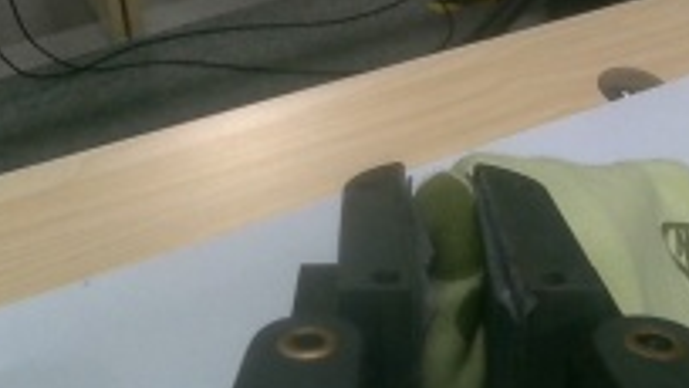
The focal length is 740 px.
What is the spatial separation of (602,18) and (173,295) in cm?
37.6

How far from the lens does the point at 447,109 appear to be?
1.457ft

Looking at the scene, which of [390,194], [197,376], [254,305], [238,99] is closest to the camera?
[390,194]

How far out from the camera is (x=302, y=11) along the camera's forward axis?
64.56 inches

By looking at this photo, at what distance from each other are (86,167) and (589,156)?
267 millimetres

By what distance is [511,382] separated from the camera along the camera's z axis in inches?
3.09

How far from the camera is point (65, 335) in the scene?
0.295 meters

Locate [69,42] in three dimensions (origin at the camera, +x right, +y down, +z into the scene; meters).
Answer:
(-0.557, -0.309, 1.498)

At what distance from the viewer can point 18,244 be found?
35.3 cm

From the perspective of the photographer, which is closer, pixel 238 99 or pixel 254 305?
pixel 254 305

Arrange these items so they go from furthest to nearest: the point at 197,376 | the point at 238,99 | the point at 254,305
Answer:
the point at 238,99 → the point at 254,305 → the point at 197,376

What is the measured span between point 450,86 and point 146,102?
104.0 centimetres

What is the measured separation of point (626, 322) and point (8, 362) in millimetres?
269

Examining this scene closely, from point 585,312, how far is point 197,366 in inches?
9.29

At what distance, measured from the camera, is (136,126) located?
1351 millimetres

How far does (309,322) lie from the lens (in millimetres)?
76

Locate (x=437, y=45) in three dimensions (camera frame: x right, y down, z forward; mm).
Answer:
(205, -325, 1595)

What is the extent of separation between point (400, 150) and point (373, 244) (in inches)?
13.09

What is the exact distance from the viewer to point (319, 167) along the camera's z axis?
1.319ft

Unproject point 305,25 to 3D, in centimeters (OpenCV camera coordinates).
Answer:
(-8.4, -37.1, 160.9)

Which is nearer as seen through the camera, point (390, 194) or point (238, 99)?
point (390, 194)

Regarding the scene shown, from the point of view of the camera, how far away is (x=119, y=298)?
0.309m
